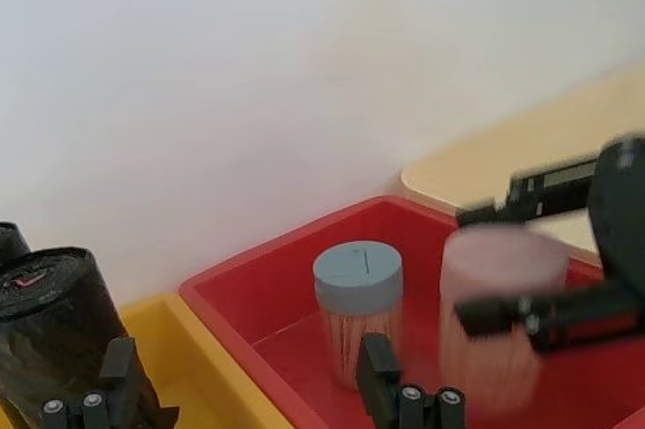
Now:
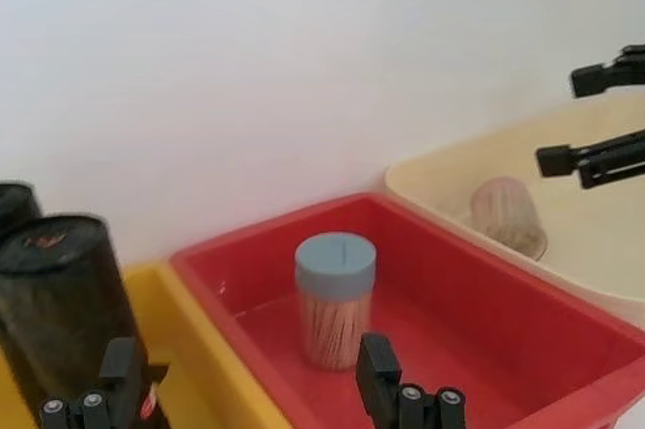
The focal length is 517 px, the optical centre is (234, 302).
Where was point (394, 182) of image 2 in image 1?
[412, 180]
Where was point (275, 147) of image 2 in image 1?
[278, 158]
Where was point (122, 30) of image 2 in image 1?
[102, 53]
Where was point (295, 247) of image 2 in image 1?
[312, 262]
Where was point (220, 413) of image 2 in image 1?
out of view
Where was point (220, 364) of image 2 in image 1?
[240, 398]
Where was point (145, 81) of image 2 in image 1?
[133, 104]
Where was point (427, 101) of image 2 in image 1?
[435, 94]
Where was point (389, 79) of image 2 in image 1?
[392, 74]
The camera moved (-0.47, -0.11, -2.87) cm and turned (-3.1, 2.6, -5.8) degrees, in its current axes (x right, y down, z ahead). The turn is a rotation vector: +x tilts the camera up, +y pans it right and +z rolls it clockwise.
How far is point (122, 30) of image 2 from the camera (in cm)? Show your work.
Same point in image 1: (102, 53)
Lens distortion: small
Corrected for the turn = (102, 53) rotated by (3.1, -2.6, 5.8) degrees = (101, 0)
Disparity in y = 0 - 30 = -30 px
Pixels from centre = 0 - 302 = -302 px
Depth = (focal length * move down - pixels from centre * move ahead) / disparity = (517 * (-0.11) - (-302) * (-2.87)) / (-30) = (-56.87 - 866.74) / (-30) = -923.61 / (-30) = 30.8 cm
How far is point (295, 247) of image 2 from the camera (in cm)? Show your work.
Same point in image 1: (312, 262)
Lens distortion: small
Corrected for the turn = (312, 262) rotated by (3.1, -2.6, 5.8) degrees = (294, 241)
Disparity in y = 241 - 247 = -6 px, too small to triangulate
Depth: about 41.6 cm
